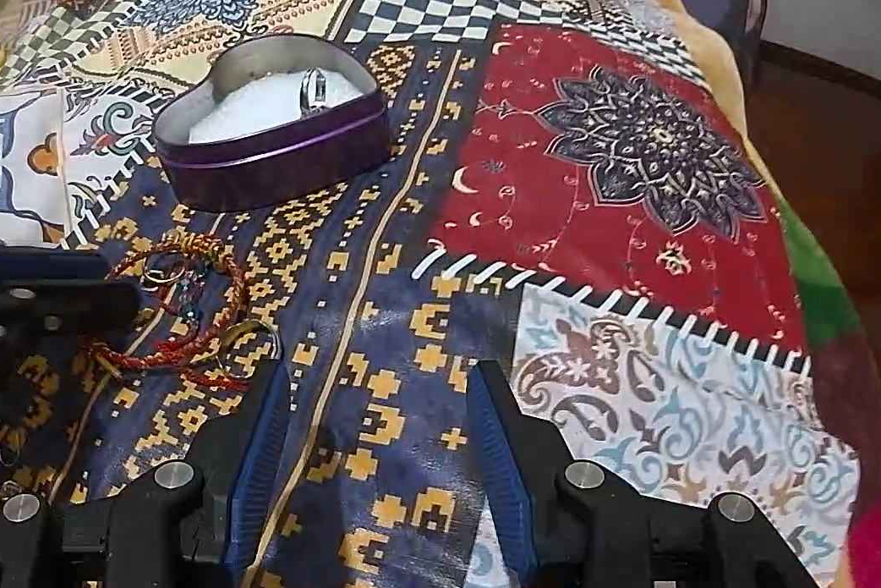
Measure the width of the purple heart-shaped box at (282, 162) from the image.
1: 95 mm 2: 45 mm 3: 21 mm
1: 95 mm
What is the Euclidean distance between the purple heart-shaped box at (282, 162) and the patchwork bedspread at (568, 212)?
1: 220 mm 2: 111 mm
2: 111 mm
